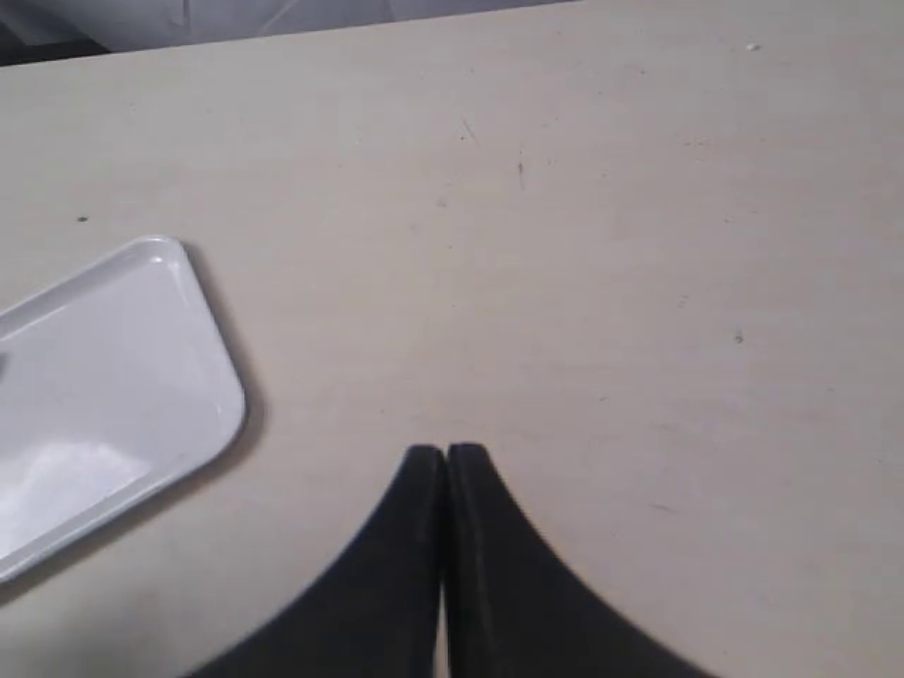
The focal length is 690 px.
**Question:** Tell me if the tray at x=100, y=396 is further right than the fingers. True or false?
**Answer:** false

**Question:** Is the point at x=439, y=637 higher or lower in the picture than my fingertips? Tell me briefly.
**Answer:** The point at x=439, y=637 is lower in the picture.

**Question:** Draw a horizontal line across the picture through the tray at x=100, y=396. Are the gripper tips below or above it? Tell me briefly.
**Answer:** The gripper tips appear below the tray at x=100, y=396 in the picture.

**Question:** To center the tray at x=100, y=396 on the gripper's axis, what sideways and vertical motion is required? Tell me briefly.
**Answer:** Go 21.9 cm left and 13.6 cm down.

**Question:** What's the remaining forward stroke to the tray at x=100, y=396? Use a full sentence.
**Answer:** The axial distance from the jaws to the tray at x=100, y=396 is 30.2 cm.

